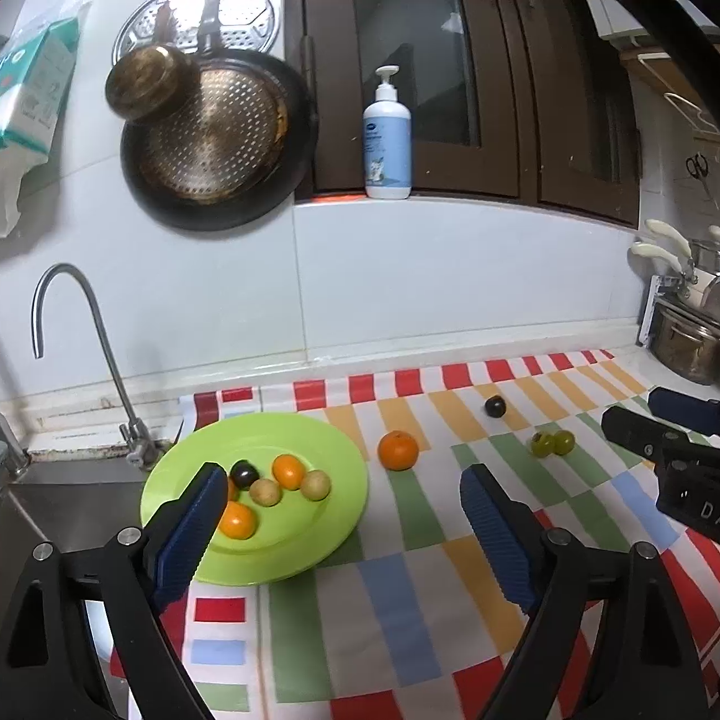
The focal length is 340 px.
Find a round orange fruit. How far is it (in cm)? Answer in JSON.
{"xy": [398, 448], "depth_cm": 31.9}
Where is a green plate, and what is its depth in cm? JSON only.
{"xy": [297, 533], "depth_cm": 26.1}
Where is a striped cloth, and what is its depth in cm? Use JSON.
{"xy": [401, 626], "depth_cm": 18.8}
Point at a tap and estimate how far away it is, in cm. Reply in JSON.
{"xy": [143, 453], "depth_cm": 33.7}
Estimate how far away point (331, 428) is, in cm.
36.1
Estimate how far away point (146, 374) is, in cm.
41.7
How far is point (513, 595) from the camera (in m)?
0.07
